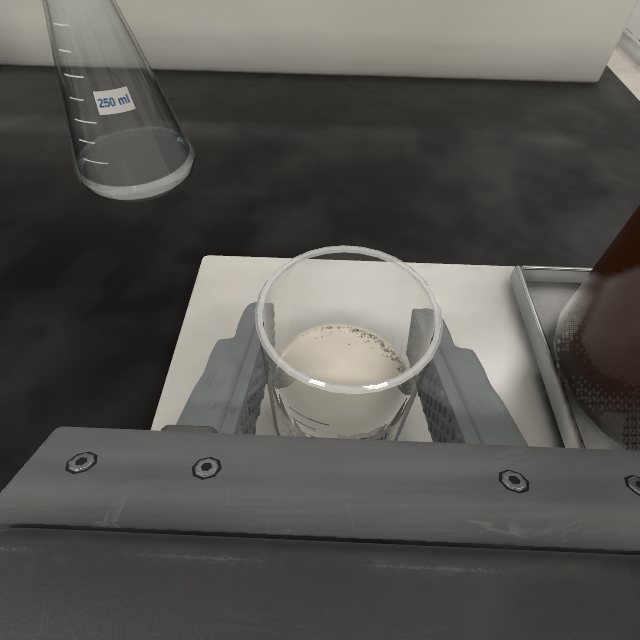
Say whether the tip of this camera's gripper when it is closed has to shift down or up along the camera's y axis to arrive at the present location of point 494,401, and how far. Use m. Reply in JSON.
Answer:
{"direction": "down", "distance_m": 0.018}

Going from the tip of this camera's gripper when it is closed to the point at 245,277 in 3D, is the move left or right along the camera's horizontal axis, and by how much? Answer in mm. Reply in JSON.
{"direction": "left", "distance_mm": 49}

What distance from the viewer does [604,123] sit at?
0.365 metres

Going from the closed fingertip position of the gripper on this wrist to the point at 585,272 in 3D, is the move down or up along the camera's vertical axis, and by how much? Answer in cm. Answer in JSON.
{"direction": "up", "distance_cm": 2.8}

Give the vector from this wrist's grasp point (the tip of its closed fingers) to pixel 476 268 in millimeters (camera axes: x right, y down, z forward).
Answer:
(79, -32, 70)

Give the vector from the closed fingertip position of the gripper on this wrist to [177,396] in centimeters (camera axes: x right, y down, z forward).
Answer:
(-7.0, 3.0, 1.9)

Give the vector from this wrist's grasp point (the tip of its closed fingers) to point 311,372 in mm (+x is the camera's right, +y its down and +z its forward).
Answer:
(-11, 16, -12)

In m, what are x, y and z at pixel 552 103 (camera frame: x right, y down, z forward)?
(0.214, -0.199, 0.386)

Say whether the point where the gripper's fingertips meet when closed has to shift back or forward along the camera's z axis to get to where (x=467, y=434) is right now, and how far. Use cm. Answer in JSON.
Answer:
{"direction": "back", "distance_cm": 6.6}

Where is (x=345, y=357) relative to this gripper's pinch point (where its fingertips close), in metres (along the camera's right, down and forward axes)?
(0.001, 0.011, -0.007)

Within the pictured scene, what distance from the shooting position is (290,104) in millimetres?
379

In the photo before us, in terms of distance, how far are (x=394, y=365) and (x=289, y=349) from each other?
0.129ft

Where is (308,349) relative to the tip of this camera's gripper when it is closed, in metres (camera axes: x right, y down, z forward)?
(-0.013, 0.008, -0.006)

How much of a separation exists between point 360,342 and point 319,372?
0.021 metres

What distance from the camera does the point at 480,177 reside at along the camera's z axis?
12.29 inches

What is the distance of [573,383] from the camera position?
181mm

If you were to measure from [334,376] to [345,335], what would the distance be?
0.019 metres

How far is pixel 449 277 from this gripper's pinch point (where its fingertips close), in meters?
0.094

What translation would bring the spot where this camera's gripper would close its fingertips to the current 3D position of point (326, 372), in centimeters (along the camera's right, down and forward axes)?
(-0.6, 1.6, -1.2)

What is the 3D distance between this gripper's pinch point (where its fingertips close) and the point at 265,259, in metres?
0.090
